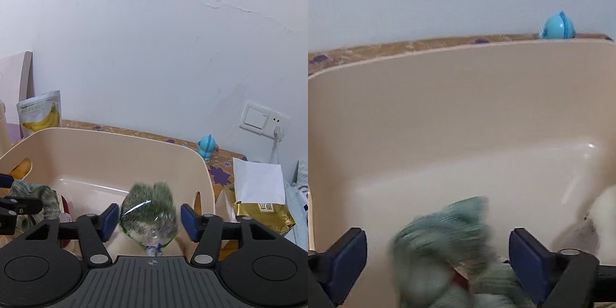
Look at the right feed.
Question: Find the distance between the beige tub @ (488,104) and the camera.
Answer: 30.3 centimeters

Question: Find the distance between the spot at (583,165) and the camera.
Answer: 34.1 centimeters

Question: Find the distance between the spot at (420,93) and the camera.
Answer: 27.5 centimeters

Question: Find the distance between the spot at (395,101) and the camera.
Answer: 27.2 centimeters

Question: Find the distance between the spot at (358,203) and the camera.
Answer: 29.5 centimeters

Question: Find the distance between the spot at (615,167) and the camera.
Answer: 33.4 centimeters

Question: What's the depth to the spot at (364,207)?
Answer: 29.5 centimeters

